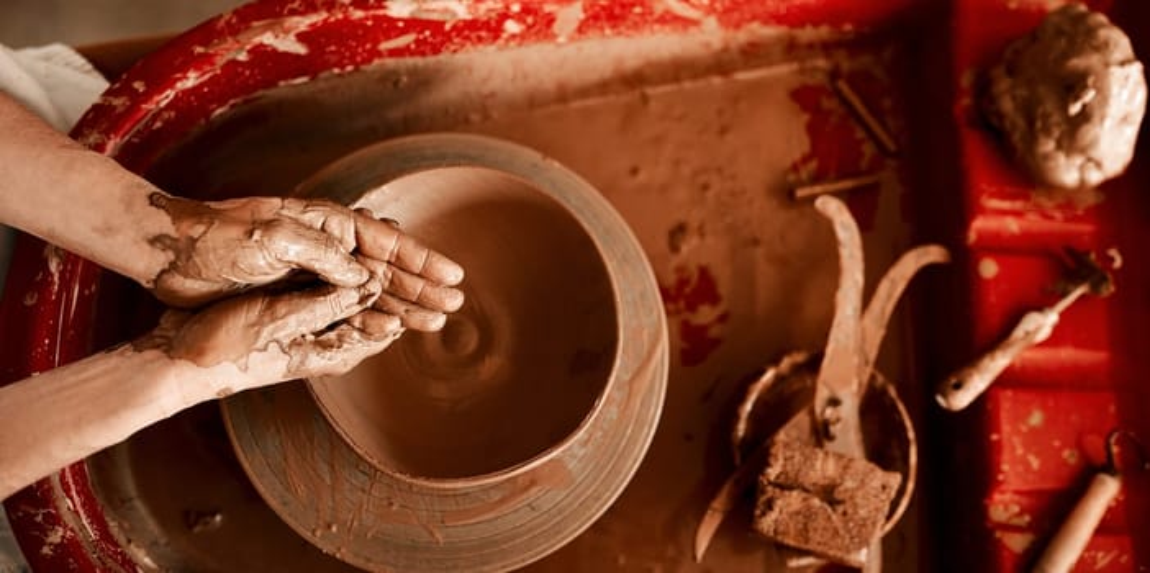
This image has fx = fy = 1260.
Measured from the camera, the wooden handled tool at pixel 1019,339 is 839mm away.
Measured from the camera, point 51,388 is 640mm away.
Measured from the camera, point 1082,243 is 881mm away.
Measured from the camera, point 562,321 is 818mm away.
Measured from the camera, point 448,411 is 811mm away.
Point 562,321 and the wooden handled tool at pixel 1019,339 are 306mm apart.
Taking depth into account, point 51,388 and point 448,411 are 253mm apart.
